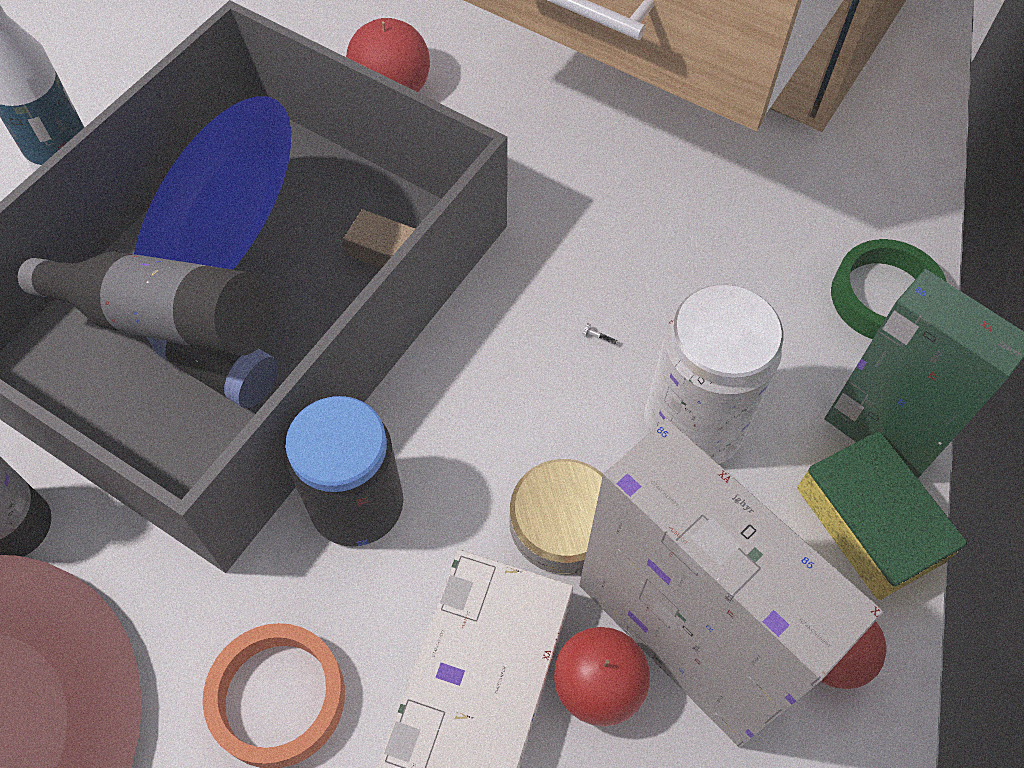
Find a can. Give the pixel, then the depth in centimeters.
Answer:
(555, 514), 76.4 centimeters

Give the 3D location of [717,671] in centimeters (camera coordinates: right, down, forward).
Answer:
(13.3, 18.6, 64.9)

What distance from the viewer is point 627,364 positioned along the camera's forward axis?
34.21 inches

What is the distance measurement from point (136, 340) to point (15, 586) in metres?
0.23

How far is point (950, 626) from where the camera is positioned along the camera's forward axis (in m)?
0.95

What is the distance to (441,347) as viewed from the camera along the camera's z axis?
0.88 m

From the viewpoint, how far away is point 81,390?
84.9 cm

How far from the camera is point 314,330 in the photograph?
0.88 meters

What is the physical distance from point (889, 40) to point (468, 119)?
50.8cm

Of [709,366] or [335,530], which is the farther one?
[335,530]

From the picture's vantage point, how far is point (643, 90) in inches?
40.38

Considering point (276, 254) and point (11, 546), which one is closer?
point (11, 546)

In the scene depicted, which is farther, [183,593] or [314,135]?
[314,135]

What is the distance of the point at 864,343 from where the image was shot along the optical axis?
2.891ft

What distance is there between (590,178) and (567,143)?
0.05 metres

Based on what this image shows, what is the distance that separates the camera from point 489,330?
34.82 inches

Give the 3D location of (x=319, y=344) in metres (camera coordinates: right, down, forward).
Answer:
(-0.141, -0.029, 0.736)

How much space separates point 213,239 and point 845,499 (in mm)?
547
